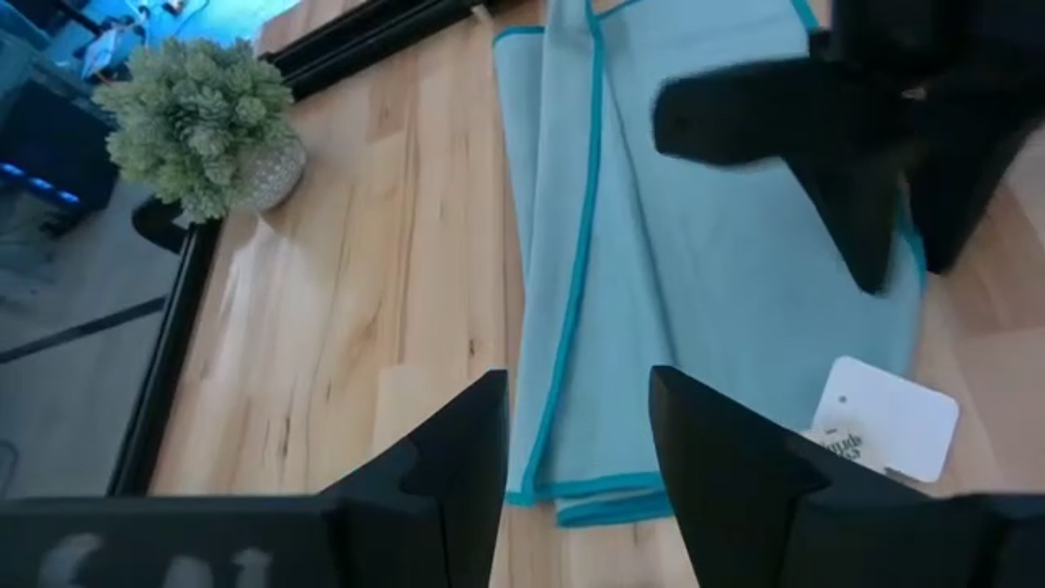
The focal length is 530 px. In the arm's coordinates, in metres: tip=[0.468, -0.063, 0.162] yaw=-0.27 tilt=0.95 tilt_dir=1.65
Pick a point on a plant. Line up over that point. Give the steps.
Plant: pixel (201, 103)
Spot straight below the gripper: (707, 505)
Gap right in the picture ≈ -0.289 m
Gap up in the picture ≈ 0.275 m
Picture right, in the arm's axes = (cos(yaw), sin(yaw)) = (cos(-0.27), sin(-0.27)) = (0.964, -0.267)
Picture up, in the arm's axes = (-sin(yaw), cos(yaw)) = (0.267, 0.964)
Move = gap right × picture right + gap up × picture up = -0.289 × (0.964, -0.267) + 0.275 × (0.267, 0.964) = (-0.205, 0.342) m
Target = tip + move = (0.468, -0.063) + (-0.205, 0.342) = (0.263, 0.279) m
Length of the move = √((-0.205)² + 0.342²) = 0.399 m
Lined up already (within 0.02 m)? 0.399 ≥ 0.02, so no
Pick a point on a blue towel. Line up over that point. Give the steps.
Blue towel: pixel (688, 276)
Spot straight below the gripper: (707, 505)
Gap right in the picture ≈ 0.010 m (as if seen from straight overhead; perspective puts the point's pixel left of the landing spot)
Gap up in the picture ≈ 0.114 m
Picture right, in the arm's axes = (cos(yaw), sin(yaw)) = (cos(-0.27), sin(-0.27)) = (0.964, -0.267)
Picture up, in the arm's axes = (-sin(yaw), cos(yaw)) = (0.267, 0.964)
Move = gap right × picture right + gap up × picture up = 0.010 × (0.964, -0.267) + 0.114 × (0.267, 0.964) = (0.040, 0.107) m
Target = tip + move = (0.468, -0.063) + (0.040, 0.107) = (0.508, 0.044) m
Length of the move = √(0.040² + 0.107²) = 0.114 m
Lined up already (within 0.02 m)? 0.114 ≥ 0.02, so no
